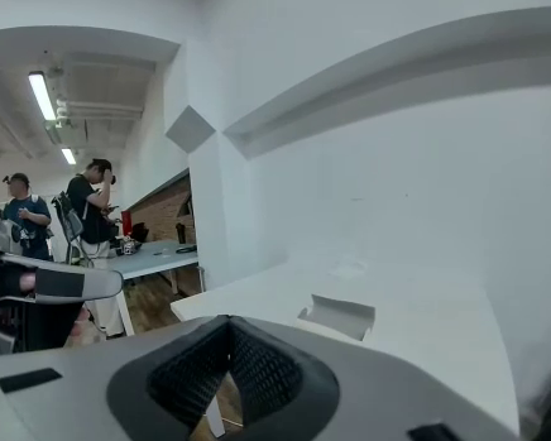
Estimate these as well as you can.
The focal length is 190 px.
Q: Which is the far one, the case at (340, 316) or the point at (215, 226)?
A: point at (215, 226)
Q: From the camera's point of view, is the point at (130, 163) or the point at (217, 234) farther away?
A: point at (130, 163)
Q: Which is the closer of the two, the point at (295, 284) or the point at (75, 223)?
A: point at (295, 284)
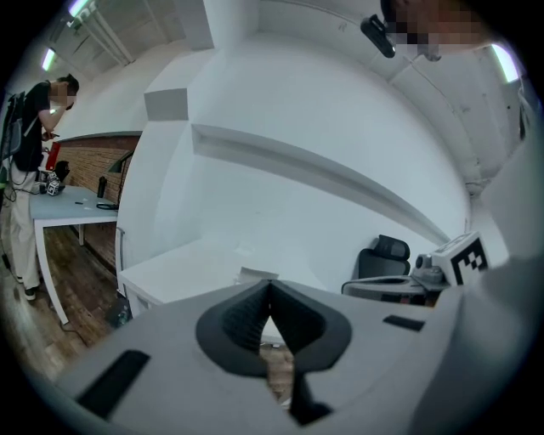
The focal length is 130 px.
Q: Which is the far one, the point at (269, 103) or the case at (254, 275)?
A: point at (269, 103)
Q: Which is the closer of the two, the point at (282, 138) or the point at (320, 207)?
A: point at (282, 138)
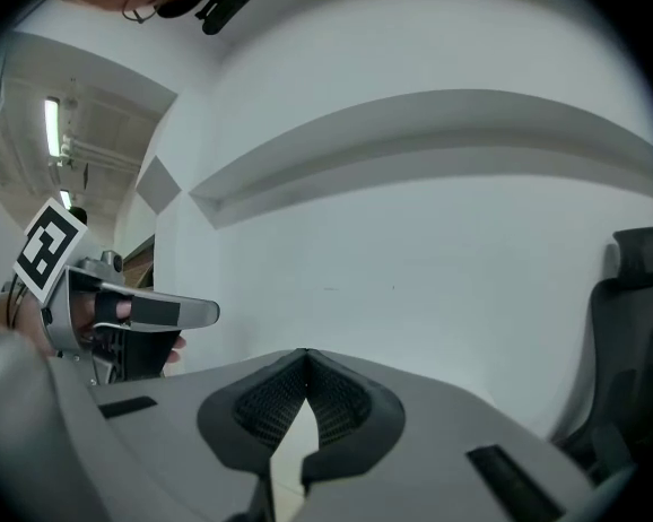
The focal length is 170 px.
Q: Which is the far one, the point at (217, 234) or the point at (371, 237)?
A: point at (217, 234)
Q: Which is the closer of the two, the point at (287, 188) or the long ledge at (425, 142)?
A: long ledge at (425, 142)
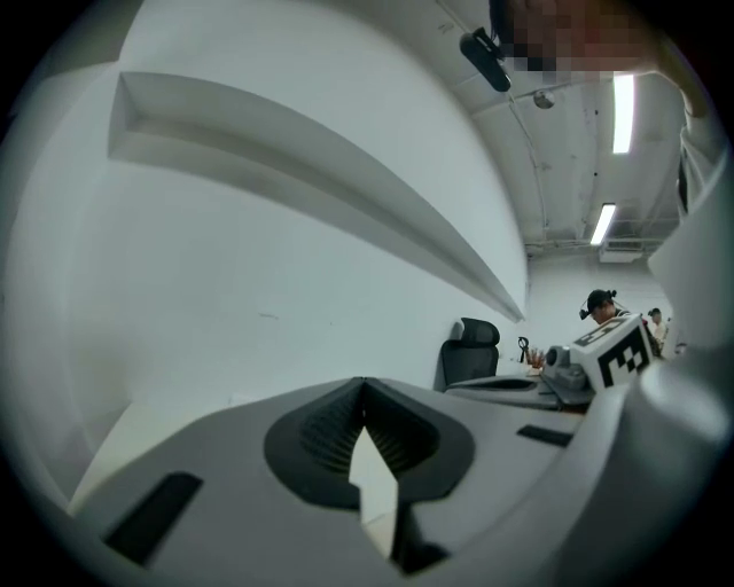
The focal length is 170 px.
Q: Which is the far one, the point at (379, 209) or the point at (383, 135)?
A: point at (379, 209)
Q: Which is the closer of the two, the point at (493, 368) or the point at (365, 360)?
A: point at (365, 360)
